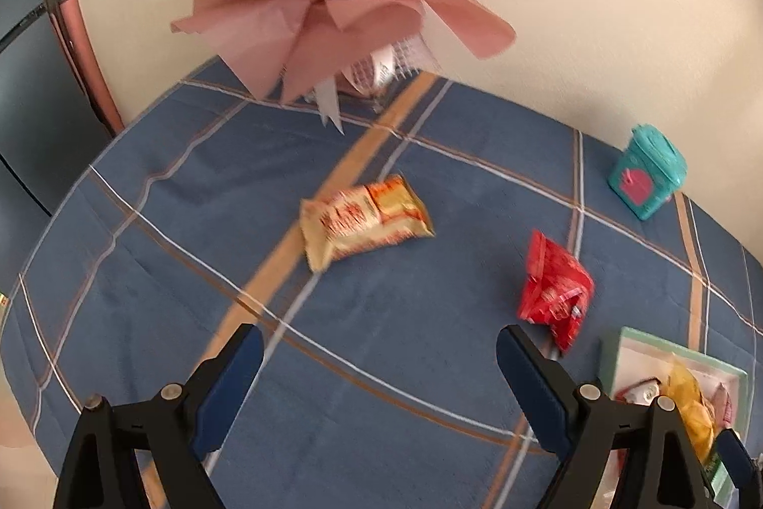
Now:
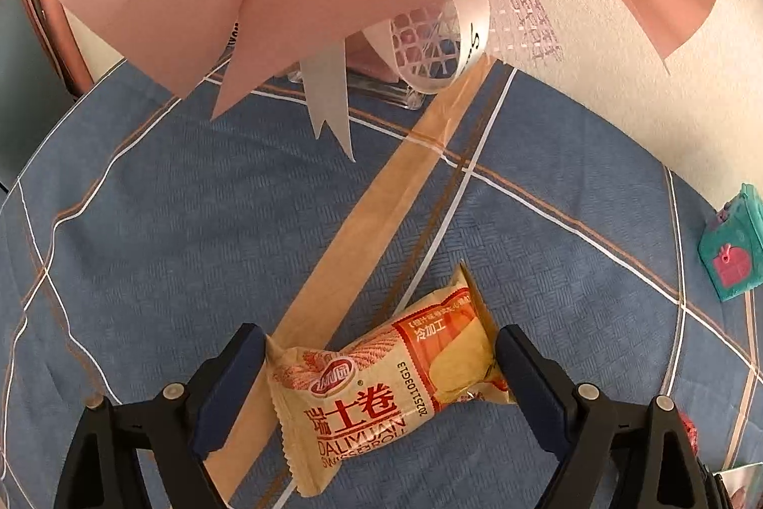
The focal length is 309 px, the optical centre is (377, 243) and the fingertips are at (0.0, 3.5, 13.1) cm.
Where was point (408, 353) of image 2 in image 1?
[368, 194]
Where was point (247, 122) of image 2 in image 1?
[280, 123]
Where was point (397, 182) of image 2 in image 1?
[367, 145]
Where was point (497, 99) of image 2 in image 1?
[432, 100]
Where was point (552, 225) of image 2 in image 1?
[458, 161]
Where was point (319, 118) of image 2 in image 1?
[326, 115]
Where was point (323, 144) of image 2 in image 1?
[327, 130]
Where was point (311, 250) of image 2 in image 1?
[321, 176]
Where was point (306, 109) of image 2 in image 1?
[317, 113]
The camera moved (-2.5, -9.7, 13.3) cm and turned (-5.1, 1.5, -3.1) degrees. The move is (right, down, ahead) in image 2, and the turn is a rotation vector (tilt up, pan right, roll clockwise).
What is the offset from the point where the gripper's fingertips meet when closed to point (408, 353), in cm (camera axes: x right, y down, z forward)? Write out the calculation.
In image 1: (368, 194)
Lens distortion: small
Without the rotation = (368, 194) rotated by (5.1, -1.5, 3.1) degrees = (363, 165)
Disparity in y = 165 − 353 = -188 px
Pixels from centre = 165 − 243 = -78 px
Depth = (focal length × move down − pixels from centre × move ahead) ÷ disparity = (309 × (-9.7) − (-78) × 13.3) ÷ (-188) = (-2997.3 − (-1037.4)) ÷ (-188) = -1959.9 ÷ (-188) = 10.4 cm
Right of the camera ≈ 1.1 cm
Down from the camera ≈ 3.9 cm
Offset = (right, down, depth) − fingertips = (1.1, 3.9, 10.4) − (0.0, 3.5, 13.1) = (1.1, 0.4, -2.7) cm
Between the fingers? maybe
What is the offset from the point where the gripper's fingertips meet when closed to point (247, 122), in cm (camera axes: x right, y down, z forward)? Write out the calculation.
In image 1: (280, 123)
Lens distortion: too large to triangulate
Depth ≈ 19.1 cm
Right of the camera ≈ -9.1 cm
Down from the camera ≈ -8.4 cm
Offset = (right, down, depth) − fingertips = (-9.1, -8.4, 19.1) − (0.0, 3.5, 13.1) = (-9.1, -11.9, 6.0) cm
Between the fingers? no
